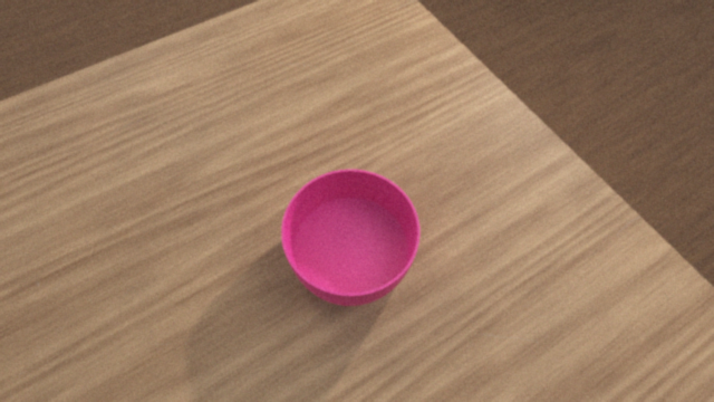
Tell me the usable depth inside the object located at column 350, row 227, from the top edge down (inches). 1.2
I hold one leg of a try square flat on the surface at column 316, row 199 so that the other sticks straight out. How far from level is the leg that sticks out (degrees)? 7
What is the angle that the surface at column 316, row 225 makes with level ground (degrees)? 0
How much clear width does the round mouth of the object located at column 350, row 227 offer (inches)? 3.2
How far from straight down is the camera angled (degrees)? 28
